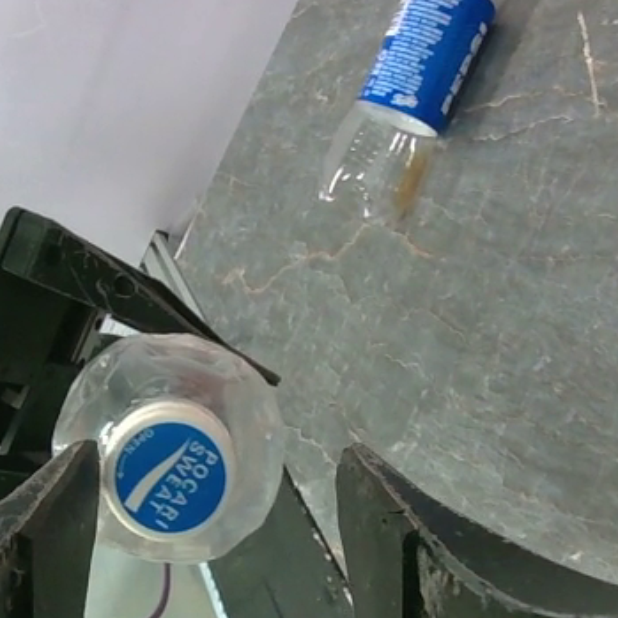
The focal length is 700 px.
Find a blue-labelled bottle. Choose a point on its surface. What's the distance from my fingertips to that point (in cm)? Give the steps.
Where the fingertips would meet: pixel (217, 456), depth ≈ 14.9 cm
Blue-labelled bottle: pixel (378, 158), depth ≈ 47.8 cm
Ahead = object depth - fingertip depth = 47.8 - 14.9 = 32.9 cm
Right of the fingertips ≈ 10.6 cm
Down from the fingertips ≈ -16.7 cm
Total distance = sqrt(ahead^2 + right^2 + down^2) = sqrt(32.9^2 + 10.6^2 + (-16.7)^2) = 38.4 cm
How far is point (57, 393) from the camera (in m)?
0.288
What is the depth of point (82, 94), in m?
0.715
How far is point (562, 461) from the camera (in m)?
0.323
